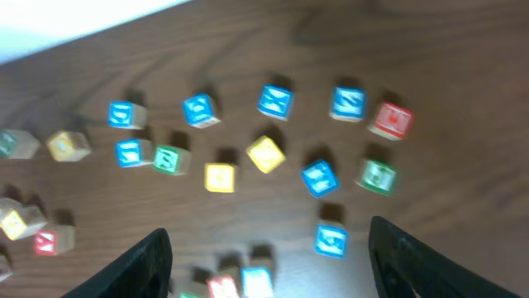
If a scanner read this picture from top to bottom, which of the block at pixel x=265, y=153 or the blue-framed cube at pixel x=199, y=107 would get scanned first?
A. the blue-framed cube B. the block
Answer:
A
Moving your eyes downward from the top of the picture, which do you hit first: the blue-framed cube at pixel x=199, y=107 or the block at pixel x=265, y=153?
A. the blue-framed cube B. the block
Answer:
A
